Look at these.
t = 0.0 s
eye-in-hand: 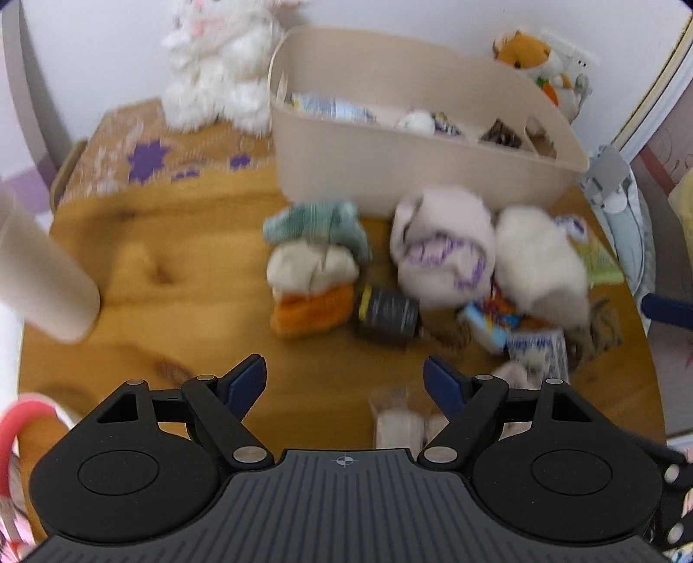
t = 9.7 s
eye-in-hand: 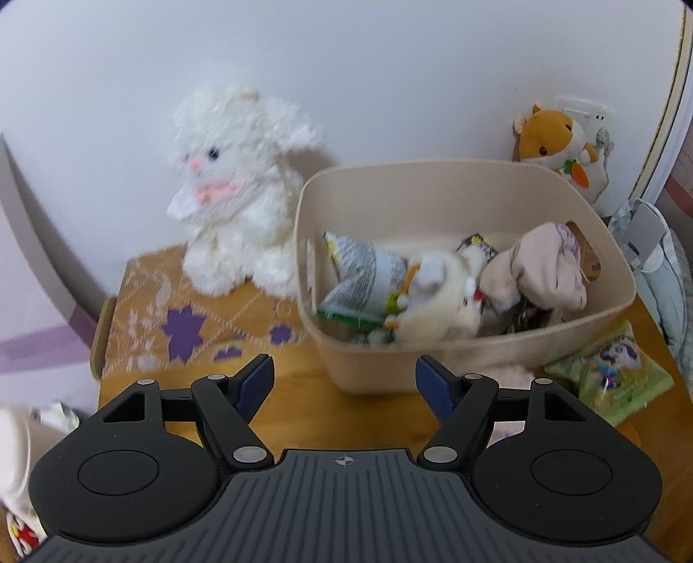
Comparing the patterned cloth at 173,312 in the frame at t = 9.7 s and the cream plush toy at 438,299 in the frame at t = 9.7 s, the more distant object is the patterned cloth.
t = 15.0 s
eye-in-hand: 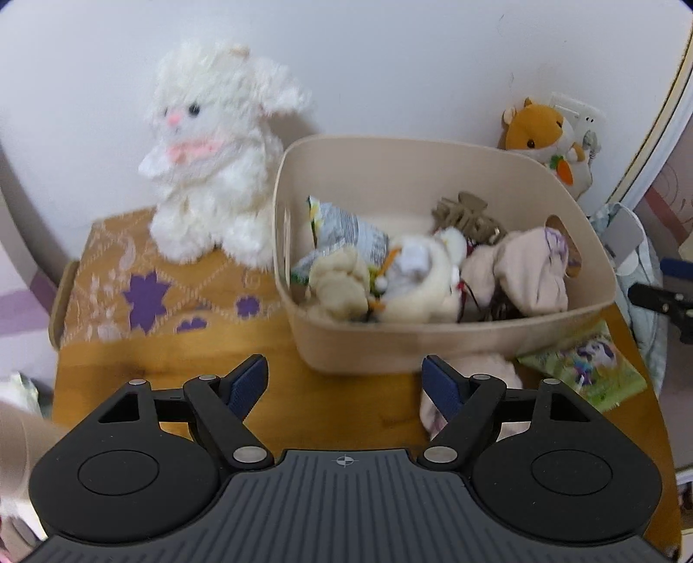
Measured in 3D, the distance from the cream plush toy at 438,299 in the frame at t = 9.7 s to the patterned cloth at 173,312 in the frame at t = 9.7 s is 30.5 cm.
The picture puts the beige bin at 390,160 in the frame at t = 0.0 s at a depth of 22.8 cm.
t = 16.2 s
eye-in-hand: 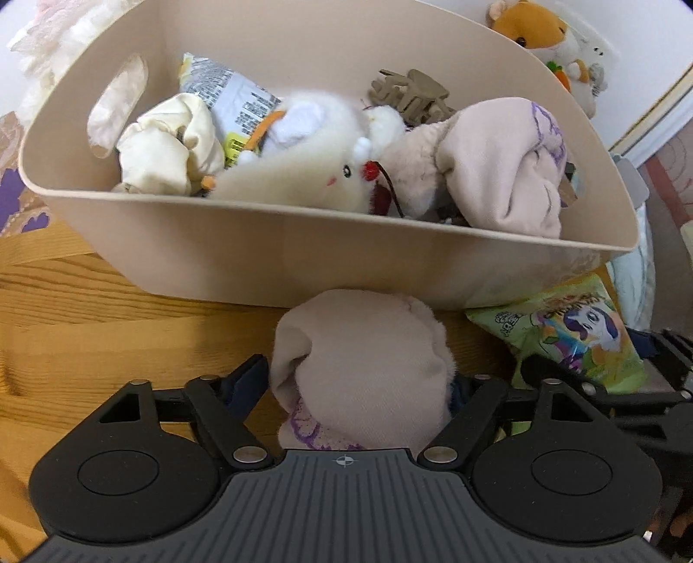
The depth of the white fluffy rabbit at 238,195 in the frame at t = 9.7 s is 26.3 cm.
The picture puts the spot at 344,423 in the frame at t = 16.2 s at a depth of 9.6 cm.
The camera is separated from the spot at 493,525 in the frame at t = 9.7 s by 4.0 cm.
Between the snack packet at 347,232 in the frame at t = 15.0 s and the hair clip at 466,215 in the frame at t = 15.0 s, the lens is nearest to the snack packet.
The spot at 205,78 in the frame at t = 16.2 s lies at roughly 14.5 cm from the camera.
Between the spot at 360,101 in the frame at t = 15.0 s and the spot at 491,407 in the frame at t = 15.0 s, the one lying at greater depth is the spot at 360,101 in the frame at t = 15.0 s.
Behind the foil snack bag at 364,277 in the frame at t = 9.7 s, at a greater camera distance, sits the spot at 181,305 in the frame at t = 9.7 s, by 6.4 cm.
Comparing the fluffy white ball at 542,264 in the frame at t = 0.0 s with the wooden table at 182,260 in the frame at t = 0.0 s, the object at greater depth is the wooden table.
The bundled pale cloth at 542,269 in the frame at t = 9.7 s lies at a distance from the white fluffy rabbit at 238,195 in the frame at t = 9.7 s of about 27.0 cm.
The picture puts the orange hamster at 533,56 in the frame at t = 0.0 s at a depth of 32.9 cm.
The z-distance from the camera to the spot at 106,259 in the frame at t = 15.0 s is 29.8 cm.
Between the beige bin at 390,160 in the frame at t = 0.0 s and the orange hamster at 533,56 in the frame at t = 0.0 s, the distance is 37.2 cm.
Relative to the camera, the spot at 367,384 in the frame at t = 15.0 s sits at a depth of 30.2 cm.
